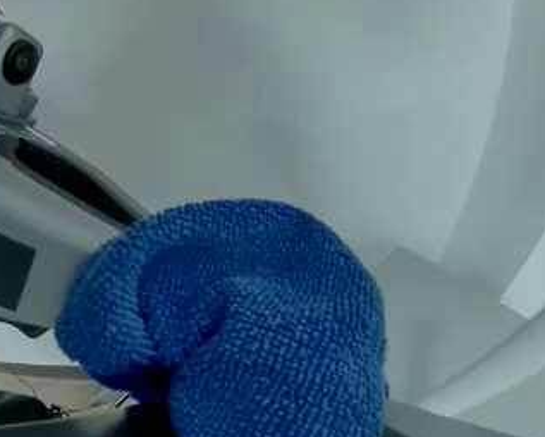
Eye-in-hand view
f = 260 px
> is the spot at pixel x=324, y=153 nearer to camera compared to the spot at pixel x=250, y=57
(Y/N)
N.
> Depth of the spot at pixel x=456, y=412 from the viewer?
About 9.3 centimetres.
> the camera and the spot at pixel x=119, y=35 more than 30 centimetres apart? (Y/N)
N.
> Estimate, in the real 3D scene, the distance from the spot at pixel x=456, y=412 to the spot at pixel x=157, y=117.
It's about 30.3 centimetres.
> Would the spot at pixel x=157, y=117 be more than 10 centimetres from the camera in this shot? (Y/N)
Y.
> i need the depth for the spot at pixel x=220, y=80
Approximately 21.2 centimetres.
